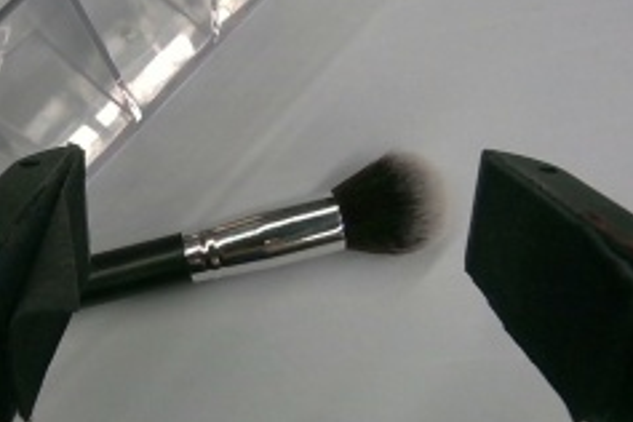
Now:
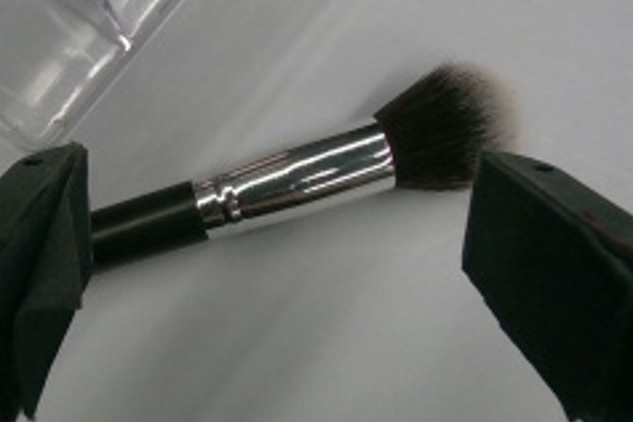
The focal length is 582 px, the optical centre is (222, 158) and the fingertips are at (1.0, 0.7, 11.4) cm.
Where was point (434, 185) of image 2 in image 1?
[377, 250]
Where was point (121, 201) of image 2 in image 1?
[121, 247]
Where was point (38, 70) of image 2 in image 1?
[60, 130]
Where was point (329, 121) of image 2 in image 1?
[296, 192]
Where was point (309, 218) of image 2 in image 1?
[276, 270]
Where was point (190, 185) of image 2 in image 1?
[180, 236]
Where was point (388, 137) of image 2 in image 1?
[341, 209]
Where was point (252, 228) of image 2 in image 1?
[229, 275]
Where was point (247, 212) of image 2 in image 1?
[225, 261]
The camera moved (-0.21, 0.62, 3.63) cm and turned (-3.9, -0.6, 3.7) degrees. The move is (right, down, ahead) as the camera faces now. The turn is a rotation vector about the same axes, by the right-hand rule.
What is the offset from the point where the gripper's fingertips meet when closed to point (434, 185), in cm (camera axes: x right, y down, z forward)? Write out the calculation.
Match in image 1: (377, 250)
Lens distortion: small
Without the rotation = (377, 250) rotated by (3.9, 0.6, -3.7) degrees = (387, 200)
Parallax in x = 387 - 434 = -47 px
Pixels from centre = 387 - 222 = 165 px
Depth = (focal length * move right - pixels from centre * move ahead) / parallax = (582 * (-0.21) - 165 * 3.63) / (-47) = (-122.22 - 598.95) / (-47) = -721.17 / (-47) = 15.3 cm
Right of the camera = (x - centre x) * depth / focal length = (434 - 222) * 15.3 / 582 = 5.6 cm
Down from the camera = (y - centre y) * depth / focal length = (185 - 158) * 15.3 / 582 = 0.7 cm
From the fingertips = (right, down, depth) - fingertips = (5.6, 0.7, 15.3) - (1.0, 0.7, 11.4) = (4.6, 0.0, 3.9) cm
Would closing now pinch that exact spot? no
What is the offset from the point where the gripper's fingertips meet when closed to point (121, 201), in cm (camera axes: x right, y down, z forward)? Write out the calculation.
Match in image 1: (121, 247)
Lens distortion: small, but the point shifts too little to triangulate reliably
Estimated depth ≈ 15.3 cm
Right of the camera = (x - centre x) * depth / focal length = (121 - 222) * 15.3 / 582 = -2.7 cm
Down from the camera = (y - centre y) * depth / focal length = (201 - 158) * 15.3 / 582 = 1.1 cm
From the fingertips = (right, down, depth) - fingertips = (-2.7, 1.1, 15.3) - (1.0, 0.7, 11.4) = (-3.7, 0.4, 3.9) cm
Would closing now pinch that exact spot? no
